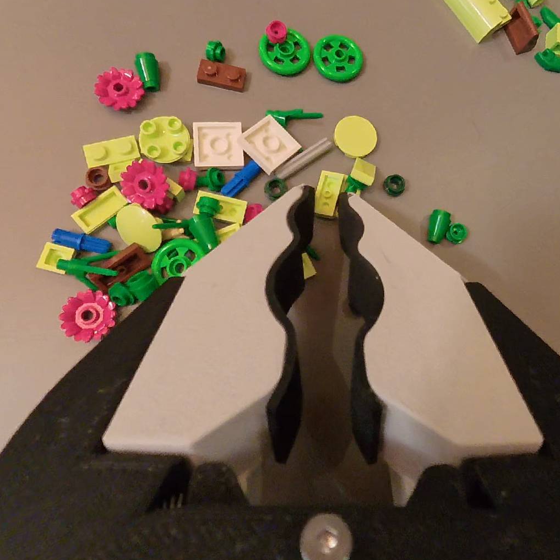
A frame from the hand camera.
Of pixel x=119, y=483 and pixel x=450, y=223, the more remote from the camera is pixel x=450, y=223.
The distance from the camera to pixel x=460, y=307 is 8.6cm.
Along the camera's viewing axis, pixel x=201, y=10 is 16.1cm out.
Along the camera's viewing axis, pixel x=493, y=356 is 7.5cm out.
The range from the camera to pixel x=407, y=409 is 6.9cm.
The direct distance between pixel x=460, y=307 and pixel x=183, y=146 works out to 10.4cm.
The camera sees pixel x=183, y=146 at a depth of 14.8cm.
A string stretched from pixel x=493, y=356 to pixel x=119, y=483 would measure 6.1cm.
